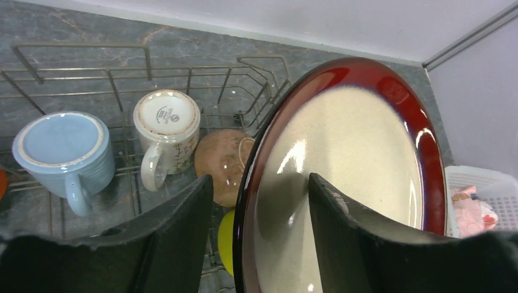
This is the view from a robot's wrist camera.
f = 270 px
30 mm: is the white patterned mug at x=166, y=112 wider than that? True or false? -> True.
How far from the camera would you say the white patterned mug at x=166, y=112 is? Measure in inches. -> About 14.0 in.
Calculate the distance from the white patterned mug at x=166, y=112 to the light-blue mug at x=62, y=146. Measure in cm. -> About 13.3 cm.
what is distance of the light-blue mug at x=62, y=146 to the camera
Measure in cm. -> About 32.9 cm.
